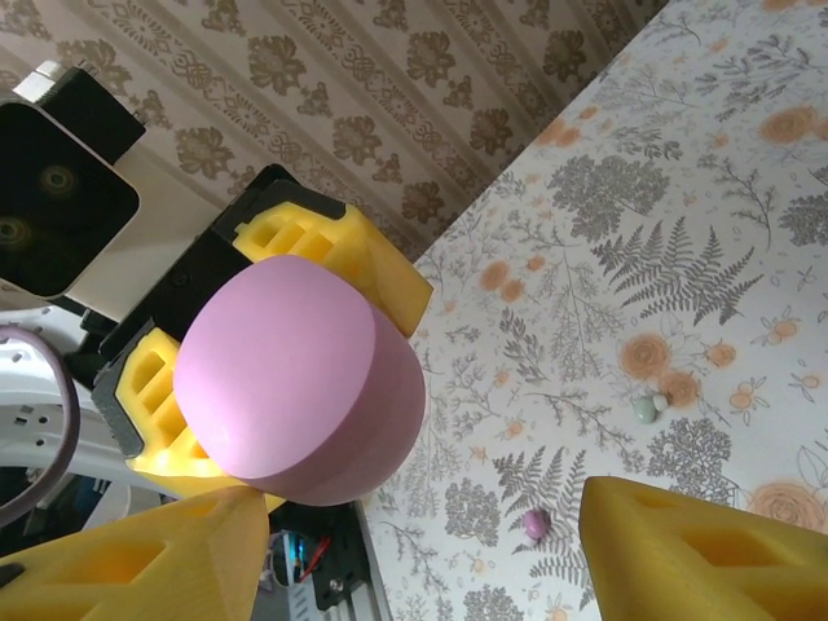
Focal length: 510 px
In the wrist camera image, what side-to-side and up-down translation aligns the tool tip with the pink charging case at (300, 388)? left: 2.1 centimeters / up: 2.4 centimeters
